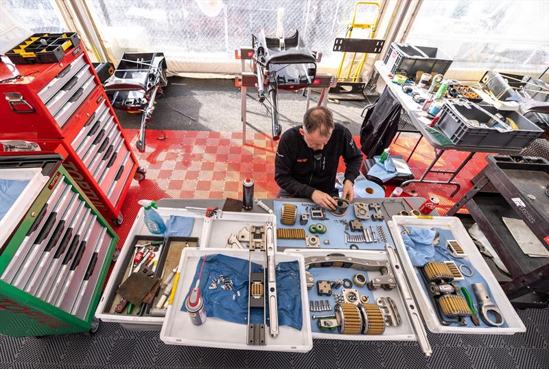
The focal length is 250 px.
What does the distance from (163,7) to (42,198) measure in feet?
13.9

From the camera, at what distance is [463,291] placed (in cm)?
142

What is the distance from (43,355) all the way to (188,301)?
1.62 meters

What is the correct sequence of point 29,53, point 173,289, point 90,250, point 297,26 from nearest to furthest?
point 173,289 < point 29,53 < point 90,250 < point 297,26

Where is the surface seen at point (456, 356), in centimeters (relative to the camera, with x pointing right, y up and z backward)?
(138, -131, -189)

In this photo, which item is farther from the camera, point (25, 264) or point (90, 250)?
point (90, 250)

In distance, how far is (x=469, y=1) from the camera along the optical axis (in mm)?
4188

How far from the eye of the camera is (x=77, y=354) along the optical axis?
1.78m

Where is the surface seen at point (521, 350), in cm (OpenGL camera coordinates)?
(192, -129, -194)

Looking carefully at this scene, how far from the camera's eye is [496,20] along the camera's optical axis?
175 inches

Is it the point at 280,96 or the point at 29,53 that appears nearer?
the point at 29,53

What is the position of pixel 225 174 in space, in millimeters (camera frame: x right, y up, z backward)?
(-629, 132, -3193)

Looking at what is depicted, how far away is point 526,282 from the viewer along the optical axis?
5.53 ft

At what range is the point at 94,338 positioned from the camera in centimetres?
186

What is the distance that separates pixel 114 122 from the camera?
248cm

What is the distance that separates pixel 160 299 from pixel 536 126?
139 inches

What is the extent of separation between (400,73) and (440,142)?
1.56m

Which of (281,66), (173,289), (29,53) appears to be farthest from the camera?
(281,66)

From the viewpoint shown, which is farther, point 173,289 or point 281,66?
point 281,66

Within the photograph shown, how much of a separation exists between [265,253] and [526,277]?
5.91 ft

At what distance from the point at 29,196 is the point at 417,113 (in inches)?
136

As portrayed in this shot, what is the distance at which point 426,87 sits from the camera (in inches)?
134

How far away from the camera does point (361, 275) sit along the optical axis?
1.43 metres
